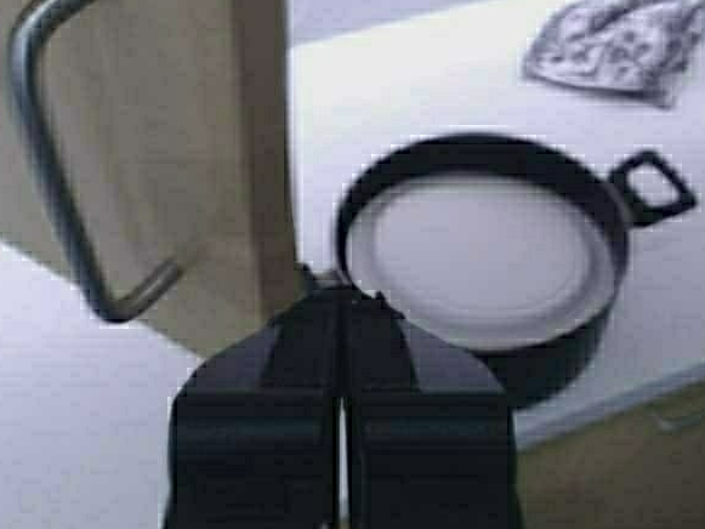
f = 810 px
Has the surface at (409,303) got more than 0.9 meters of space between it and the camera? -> No
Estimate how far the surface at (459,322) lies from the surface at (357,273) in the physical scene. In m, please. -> 0.090 meters
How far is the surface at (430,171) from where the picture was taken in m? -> 0.687 meters
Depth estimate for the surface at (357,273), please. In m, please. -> 0.626 meters
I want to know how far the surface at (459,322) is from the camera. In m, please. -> 0.590 meters
